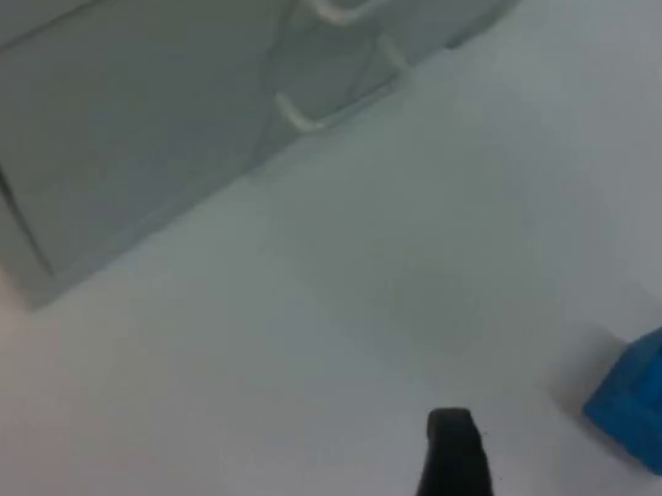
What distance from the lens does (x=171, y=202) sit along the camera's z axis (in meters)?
0.37

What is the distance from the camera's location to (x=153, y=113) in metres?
0.30

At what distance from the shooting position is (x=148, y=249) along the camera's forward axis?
377mm

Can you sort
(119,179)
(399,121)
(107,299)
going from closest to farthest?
1. (119,179)
2. (107,299)
3. (399,121)

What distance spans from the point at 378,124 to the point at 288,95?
0.250 ft

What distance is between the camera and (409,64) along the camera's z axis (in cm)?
43.9

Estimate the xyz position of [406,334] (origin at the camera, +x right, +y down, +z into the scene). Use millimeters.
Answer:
(38, 43, 378)

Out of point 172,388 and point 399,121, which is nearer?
point 172,388

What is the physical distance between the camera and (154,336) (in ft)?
1.19

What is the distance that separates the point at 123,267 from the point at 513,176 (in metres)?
0.22

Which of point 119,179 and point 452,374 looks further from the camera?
point 452,374

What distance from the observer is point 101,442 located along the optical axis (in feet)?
1.12

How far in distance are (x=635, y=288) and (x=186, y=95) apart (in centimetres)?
25.5

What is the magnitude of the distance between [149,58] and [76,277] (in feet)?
0.44

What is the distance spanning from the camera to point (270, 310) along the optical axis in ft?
1.22

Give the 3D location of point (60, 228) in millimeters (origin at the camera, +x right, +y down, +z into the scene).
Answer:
(-110, -8, 312)

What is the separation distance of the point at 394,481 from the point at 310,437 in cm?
4.4

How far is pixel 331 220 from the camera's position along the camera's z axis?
0.40 meters

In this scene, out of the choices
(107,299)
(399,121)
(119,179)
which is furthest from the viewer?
(399,121)

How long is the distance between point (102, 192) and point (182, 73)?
0.06m

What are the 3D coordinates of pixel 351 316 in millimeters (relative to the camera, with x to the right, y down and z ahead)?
(10, 35, 377)

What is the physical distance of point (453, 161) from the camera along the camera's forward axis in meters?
0.42

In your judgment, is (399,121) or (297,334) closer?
(297,334)
